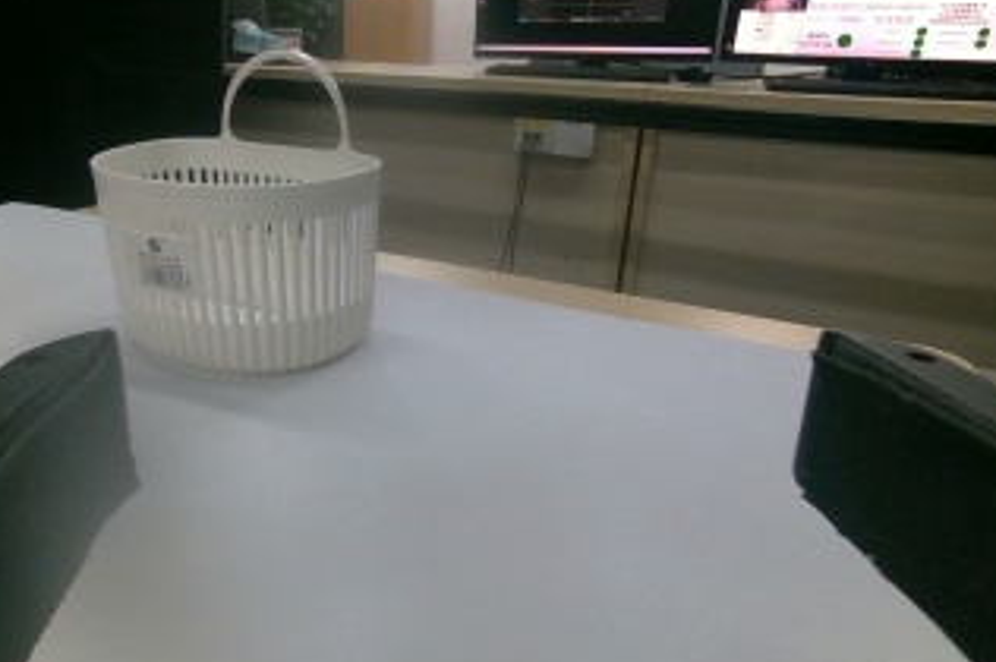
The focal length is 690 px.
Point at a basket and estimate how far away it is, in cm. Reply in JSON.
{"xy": [241, 219], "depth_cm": 31.6}
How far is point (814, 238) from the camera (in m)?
1.354
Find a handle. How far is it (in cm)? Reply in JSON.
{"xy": [263, 58], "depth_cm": 39.7}
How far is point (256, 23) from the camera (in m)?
2.226
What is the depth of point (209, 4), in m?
1.347
